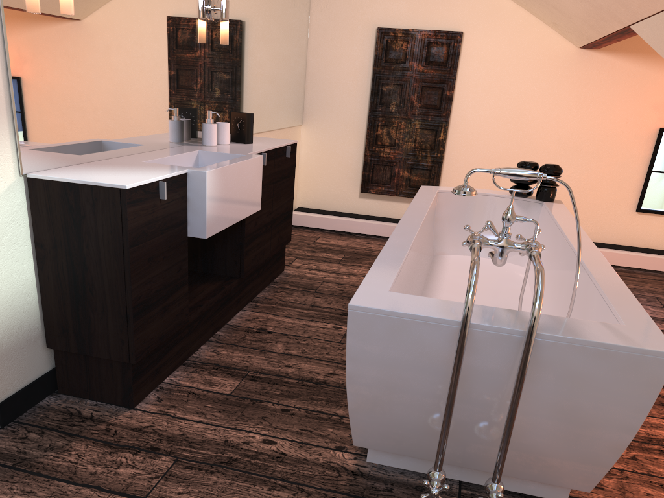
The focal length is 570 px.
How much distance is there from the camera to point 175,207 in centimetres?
215

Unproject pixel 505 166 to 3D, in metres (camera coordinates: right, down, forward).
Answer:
(1.39, -0.84, 4.59)

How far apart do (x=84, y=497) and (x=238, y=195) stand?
1335 millimetres

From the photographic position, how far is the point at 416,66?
447 cm

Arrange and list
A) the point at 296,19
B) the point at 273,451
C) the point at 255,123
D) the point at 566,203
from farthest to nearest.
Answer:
the point at 566,203 → the point at 296,19 → the point at 255,123 → the point at 273,451

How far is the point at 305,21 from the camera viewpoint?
4503mm

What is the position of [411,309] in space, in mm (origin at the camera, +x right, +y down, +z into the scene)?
(208, 98, 1503)

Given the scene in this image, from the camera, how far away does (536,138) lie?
447 cm

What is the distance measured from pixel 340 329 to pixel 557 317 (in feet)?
5.12

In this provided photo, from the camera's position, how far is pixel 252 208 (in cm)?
272

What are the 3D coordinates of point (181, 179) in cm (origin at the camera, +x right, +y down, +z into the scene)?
(-57, -35, 216)

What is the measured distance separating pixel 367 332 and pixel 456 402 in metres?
0.33

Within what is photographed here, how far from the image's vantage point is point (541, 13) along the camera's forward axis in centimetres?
401

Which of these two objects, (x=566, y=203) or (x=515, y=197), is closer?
(x=515, y=197)

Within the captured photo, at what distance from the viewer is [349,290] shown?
3.52 meters

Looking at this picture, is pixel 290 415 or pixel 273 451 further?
pixel 290 415

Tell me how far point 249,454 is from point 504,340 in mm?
982

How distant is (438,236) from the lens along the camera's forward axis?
11.1 ft

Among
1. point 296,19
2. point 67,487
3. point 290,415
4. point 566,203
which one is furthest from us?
point 566,203

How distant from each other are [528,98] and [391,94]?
41.4 inches

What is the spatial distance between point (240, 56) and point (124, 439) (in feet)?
7.71

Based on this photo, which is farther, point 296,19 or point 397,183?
point 397,183

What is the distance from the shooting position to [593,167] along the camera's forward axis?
175 inches
